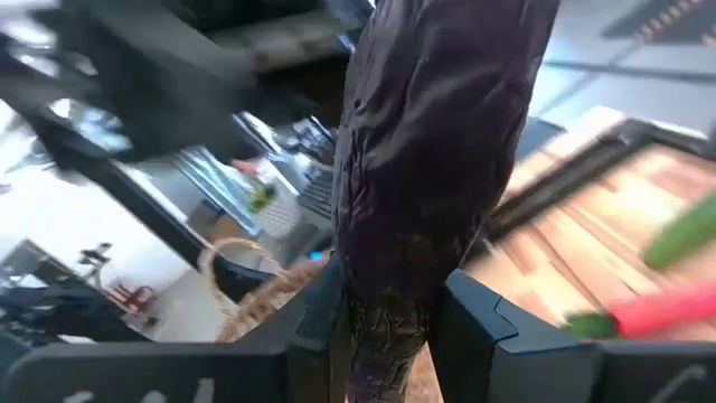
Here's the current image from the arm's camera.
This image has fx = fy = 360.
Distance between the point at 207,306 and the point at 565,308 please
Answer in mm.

3989

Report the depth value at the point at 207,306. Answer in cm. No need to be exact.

387

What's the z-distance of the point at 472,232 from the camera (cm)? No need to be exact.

7

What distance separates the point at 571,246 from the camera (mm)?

540

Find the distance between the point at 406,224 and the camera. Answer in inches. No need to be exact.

3

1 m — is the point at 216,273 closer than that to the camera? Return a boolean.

true

